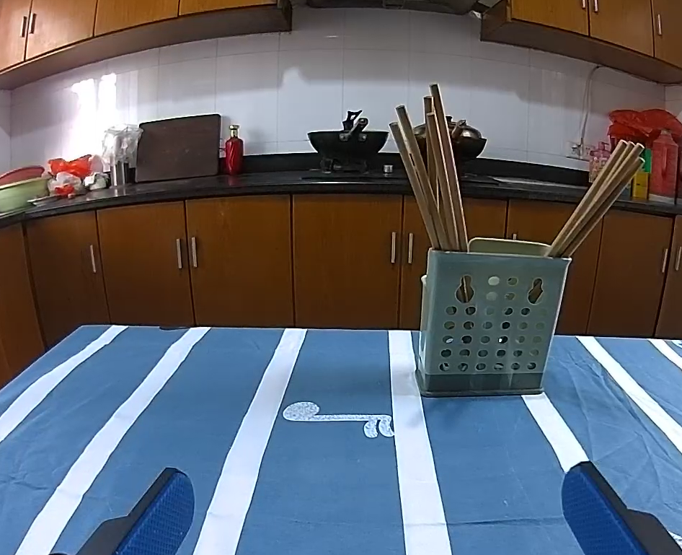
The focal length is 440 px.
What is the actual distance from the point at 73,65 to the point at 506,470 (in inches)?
97.03

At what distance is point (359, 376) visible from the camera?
45.0 cm

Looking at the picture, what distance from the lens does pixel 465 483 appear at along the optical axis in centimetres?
28.4

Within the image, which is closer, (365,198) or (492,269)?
(492,269)

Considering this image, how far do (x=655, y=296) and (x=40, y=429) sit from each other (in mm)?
2052

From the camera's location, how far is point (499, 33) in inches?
67.18

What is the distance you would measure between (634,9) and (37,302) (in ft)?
9.548

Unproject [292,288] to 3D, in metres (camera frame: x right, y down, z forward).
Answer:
(-0.172, 0.036, 1.570)

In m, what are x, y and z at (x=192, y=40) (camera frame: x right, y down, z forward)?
(-0.711, -1.141, 1.819)

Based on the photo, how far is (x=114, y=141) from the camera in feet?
6.059

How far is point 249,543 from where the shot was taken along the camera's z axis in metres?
0.233

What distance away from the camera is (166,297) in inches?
61.98

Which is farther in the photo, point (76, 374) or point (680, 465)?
point (76, 374)

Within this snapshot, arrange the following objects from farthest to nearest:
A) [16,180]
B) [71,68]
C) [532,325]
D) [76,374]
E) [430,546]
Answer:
1. [71,68]
2. [16,180]
3. [76,374]
4. [532,325]
5. [430,546]

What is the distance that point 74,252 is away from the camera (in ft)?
4.980

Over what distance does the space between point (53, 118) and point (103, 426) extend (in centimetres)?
229.9

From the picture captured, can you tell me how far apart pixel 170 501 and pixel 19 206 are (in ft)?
7.305

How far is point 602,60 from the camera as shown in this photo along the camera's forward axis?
1757 mm

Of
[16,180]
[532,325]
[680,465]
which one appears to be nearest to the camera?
[680,465]

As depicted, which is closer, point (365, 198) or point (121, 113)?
point (365, 198)

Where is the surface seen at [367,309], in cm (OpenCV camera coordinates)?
(9.4, 11.3, 159.5)

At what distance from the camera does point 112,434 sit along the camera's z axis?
33.7 cm

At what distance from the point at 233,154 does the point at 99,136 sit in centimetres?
76.9
